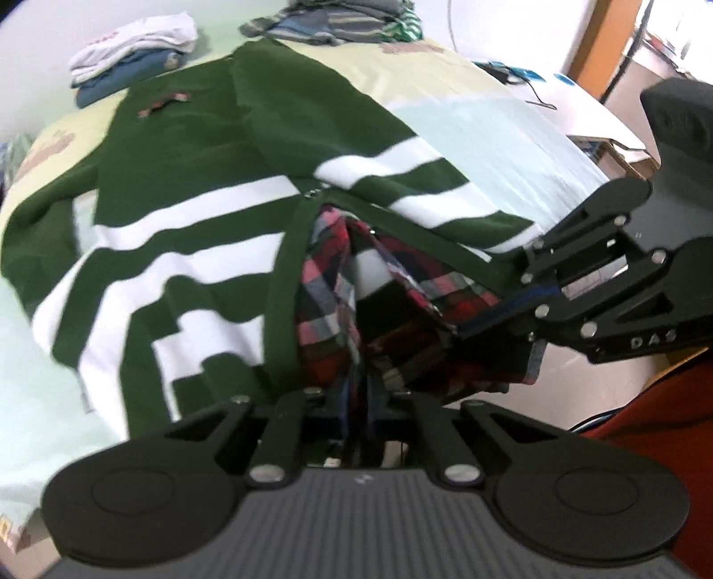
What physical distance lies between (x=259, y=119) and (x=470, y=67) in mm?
377

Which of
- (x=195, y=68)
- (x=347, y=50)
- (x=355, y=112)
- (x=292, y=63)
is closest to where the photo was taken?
(x=355, y=112)

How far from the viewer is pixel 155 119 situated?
283 mm

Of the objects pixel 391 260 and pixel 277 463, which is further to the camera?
pixel 391 260

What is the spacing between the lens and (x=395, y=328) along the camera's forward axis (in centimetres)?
18.1

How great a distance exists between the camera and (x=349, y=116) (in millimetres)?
268

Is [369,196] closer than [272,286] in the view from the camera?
No

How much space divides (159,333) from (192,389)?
0.139 feet

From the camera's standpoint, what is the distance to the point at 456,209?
219 mm

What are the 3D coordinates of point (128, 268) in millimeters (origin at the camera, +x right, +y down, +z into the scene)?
(-166, -19, 187)

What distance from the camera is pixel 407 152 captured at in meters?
0.246

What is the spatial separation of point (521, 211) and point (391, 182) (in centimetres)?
12.1

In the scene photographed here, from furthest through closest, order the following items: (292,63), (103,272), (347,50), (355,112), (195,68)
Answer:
(347,50), (195,68), (292,63), (355,112), (103,272)

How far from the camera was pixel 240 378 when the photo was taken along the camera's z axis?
0.492ft

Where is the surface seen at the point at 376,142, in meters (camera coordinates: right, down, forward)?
(0.007, -0.125, 0.251)

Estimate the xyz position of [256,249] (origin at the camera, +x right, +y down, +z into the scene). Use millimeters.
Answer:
(-73, -31, 208)

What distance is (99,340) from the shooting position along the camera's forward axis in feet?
0.506

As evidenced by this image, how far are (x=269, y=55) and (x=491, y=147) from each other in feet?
1.018

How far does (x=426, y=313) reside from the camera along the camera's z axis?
0.180 m

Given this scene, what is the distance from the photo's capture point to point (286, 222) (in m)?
0.220

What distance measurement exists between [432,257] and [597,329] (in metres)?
0.124

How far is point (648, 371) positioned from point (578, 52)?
55.99 inches
